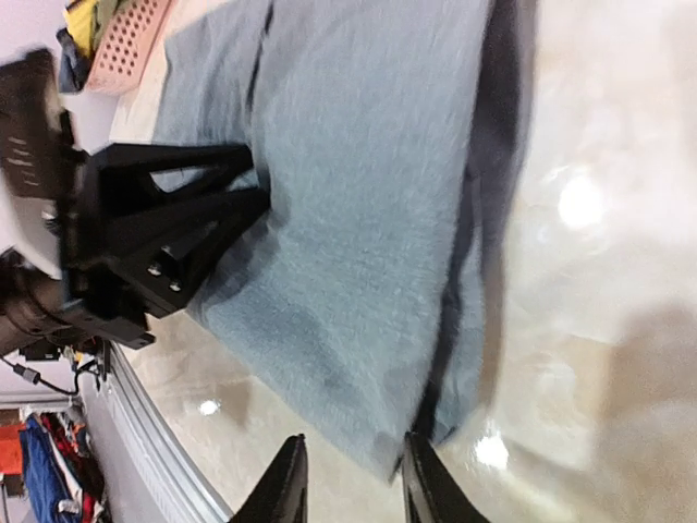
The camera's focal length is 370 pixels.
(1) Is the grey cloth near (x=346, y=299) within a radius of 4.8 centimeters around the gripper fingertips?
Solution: No
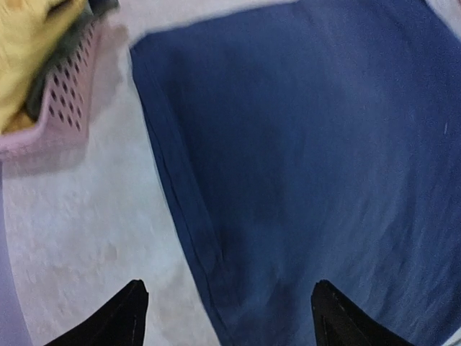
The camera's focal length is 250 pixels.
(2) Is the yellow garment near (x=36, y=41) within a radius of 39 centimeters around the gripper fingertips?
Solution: Yes
